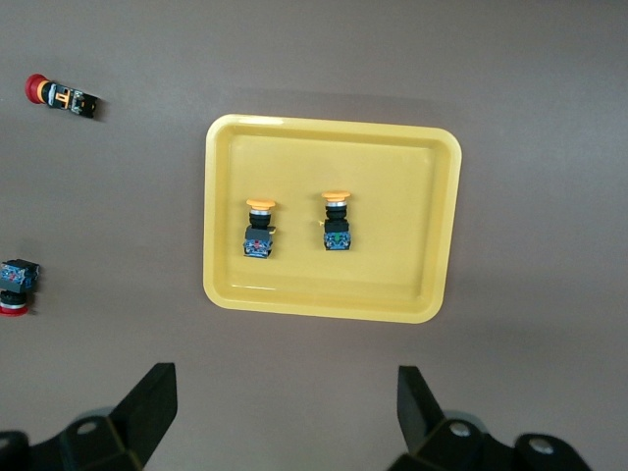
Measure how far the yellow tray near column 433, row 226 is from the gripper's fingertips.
40.7 cm

